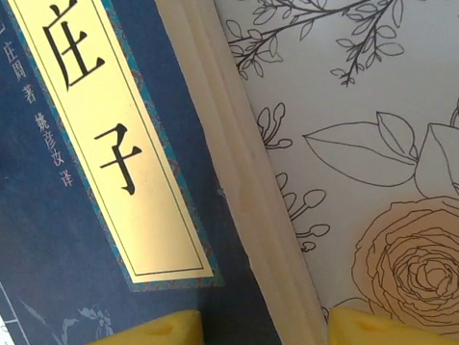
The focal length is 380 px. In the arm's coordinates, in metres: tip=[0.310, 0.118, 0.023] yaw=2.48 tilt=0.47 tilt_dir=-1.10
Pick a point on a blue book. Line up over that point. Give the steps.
Blue book: pixel (89, 208)
Going straight down, the gripper lands at: (265, 327)
Offset right in the picture ≈ -0.049 m
Offset up in the picture ≈ 0.026 m
Picture right, in the arm's axes = (cos(yaw), sin(yaw)) = (cos(2.48), sin(2.48)) = (-0.789, 0.614)
Picture up, in the arm's axes = (-sin(yaw), cos(yaw)) = (-0.614, -0.789)
Move = offset right · picture right + offset up · picture up = -0.049 · (-0.789, 0.614) + 0.026 · (-0.614, -0.789) = (0.023, -0.051) m
Target = tip + move = (0.310, 0.118) + (0.023, -0.051) = (0.333, 0.067) m
Distance to move = √(0.023² + (-0.051)²) = 0.056 m
Lined up to begin with (within 0.02 m)? 0.056 ≥ 0.02, so no
